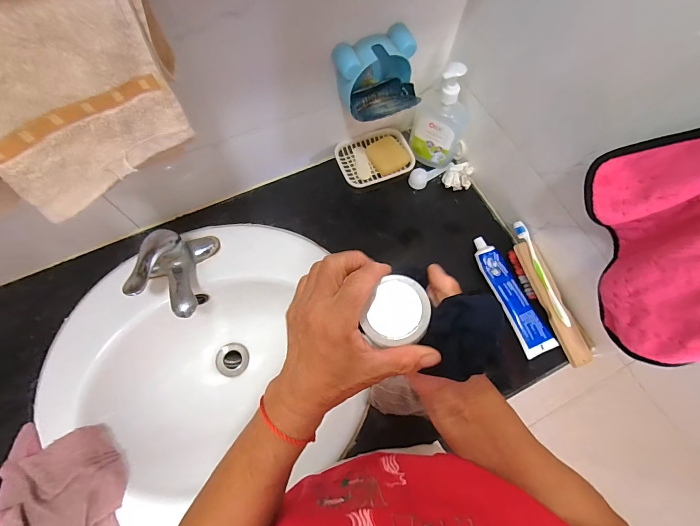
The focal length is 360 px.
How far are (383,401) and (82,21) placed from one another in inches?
19.90

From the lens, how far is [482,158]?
25.00 inches

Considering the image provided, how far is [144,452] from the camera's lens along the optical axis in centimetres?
53.4

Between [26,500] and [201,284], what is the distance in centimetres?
35.7

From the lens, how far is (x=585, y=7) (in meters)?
0.38

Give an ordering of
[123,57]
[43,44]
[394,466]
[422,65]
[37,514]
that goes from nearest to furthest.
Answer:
1. [43,44]
2. [123,57]
3. [394,466]
4. [37,514]
5. [422,65]

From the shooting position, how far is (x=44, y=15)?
0.23 meters

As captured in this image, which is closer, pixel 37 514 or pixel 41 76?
pixel 41 76

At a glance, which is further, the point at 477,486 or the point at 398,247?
the point at 398,247

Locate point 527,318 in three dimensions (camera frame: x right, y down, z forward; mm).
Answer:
(286, 89, 574)

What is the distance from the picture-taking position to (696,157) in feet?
1.04

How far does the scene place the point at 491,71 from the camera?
0.54 m

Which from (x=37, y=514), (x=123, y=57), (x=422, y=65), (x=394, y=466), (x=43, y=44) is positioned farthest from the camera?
(x=422, y=65)

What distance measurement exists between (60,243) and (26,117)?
1.325ft

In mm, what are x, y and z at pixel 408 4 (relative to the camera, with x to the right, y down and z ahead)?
(87, -385, 532)

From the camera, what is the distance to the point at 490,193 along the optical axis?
0.65 m

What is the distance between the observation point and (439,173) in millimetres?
685

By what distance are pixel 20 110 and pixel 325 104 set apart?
421mm

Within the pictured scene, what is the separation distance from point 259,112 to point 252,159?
0.09 meters

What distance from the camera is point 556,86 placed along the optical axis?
44.7 cm

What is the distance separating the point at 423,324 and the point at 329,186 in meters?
0.46

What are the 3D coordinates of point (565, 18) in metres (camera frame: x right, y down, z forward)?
(0.244, -0.277, 0.403)

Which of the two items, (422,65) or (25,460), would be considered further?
(422,65)
